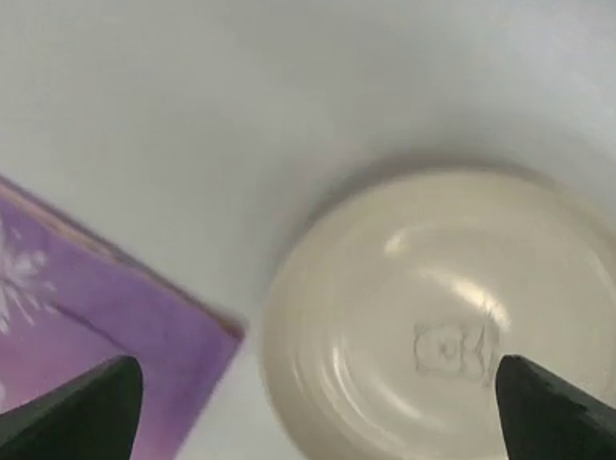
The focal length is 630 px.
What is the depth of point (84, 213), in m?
0.336
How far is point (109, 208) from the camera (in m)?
0.332
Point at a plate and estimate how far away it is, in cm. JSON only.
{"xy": [434, 275], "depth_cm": 31.3}
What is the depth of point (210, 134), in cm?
30.8
